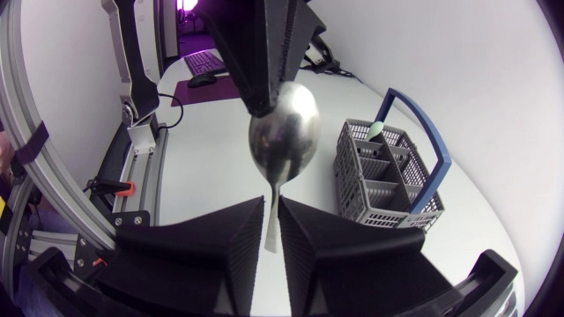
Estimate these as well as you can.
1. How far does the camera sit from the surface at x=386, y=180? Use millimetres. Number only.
311
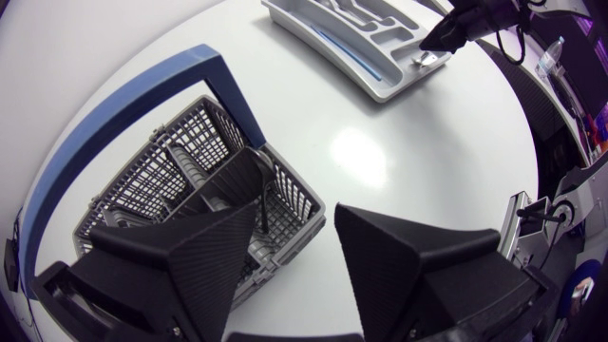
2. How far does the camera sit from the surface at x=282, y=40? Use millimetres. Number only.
398
